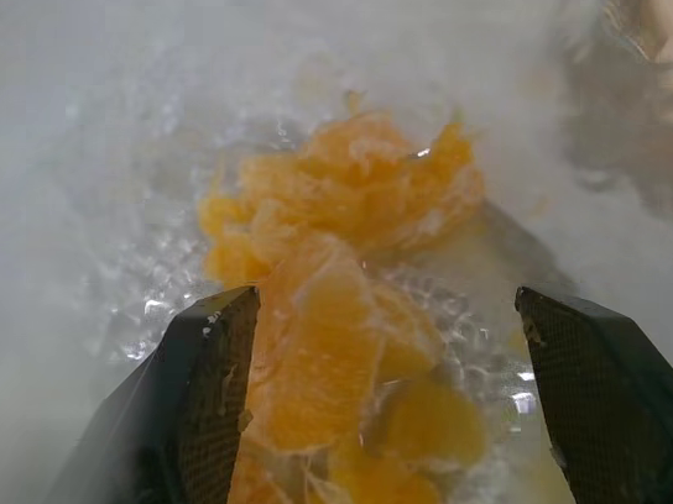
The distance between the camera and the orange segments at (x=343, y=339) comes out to 107 millimetres.
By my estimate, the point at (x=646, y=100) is 134 millimetres from the camera.
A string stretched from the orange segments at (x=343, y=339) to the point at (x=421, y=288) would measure 31 millimetres.
